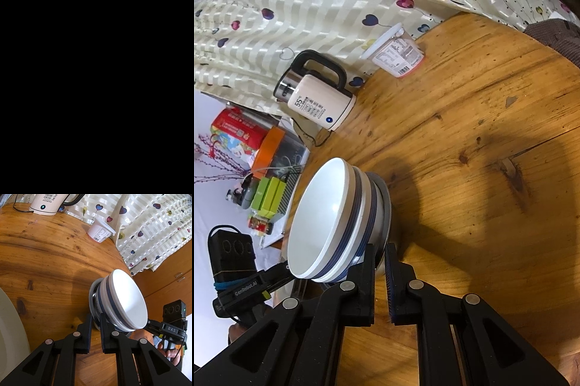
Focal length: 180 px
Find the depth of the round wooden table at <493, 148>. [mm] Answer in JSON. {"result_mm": 130}
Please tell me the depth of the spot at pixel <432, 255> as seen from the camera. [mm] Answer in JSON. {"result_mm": 136}
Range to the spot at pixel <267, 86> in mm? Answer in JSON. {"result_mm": 498}
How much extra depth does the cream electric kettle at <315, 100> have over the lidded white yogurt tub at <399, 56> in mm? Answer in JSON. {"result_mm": 170}
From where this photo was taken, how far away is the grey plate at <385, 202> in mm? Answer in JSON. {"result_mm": 137}
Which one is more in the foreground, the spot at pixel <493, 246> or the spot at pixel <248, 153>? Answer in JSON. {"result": "spot at pixel <493, 246>"}
